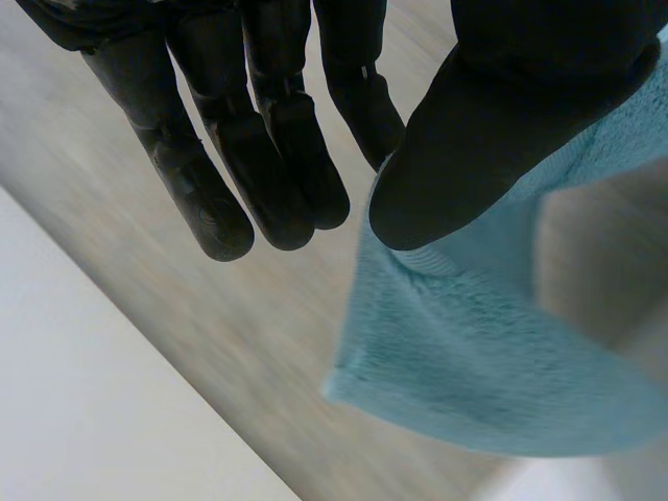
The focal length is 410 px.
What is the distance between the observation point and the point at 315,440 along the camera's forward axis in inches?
21.69

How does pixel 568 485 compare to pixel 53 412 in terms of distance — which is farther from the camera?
pixel 53 412

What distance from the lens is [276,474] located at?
535 mm

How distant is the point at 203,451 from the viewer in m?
0.532

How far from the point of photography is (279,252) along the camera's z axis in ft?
1.861

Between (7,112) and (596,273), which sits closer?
(596,273)

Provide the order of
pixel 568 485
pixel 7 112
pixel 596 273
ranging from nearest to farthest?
pixel 568 485
pixel 596 273
pixel 7 112

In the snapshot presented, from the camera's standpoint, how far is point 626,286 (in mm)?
518

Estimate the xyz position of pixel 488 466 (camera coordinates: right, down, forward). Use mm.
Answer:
(199, 274, 525)

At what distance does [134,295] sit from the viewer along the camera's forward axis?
58.7 centimetres

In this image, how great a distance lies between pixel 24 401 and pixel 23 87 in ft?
1.521

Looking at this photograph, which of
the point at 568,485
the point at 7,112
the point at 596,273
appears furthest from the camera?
the point at 7,112

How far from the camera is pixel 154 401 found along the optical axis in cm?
54.2

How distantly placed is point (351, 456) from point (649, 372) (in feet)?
1.209

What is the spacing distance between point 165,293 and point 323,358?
0.242 meters

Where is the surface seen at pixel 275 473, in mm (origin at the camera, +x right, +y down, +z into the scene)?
(-79, 289, 536)

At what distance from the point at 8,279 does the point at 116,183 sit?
198mm

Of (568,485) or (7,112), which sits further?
(7,112)

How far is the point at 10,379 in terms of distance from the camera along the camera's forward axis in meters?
0.558

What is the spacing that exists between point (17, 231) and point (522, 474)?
751mm

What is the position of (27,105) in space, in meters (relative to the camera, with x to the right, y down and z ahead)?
(-0.467, -0.225, 0.617)

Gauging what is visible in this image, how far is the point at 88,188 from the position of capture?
0.601 metres

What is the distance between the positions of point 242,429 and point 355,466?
161 mm
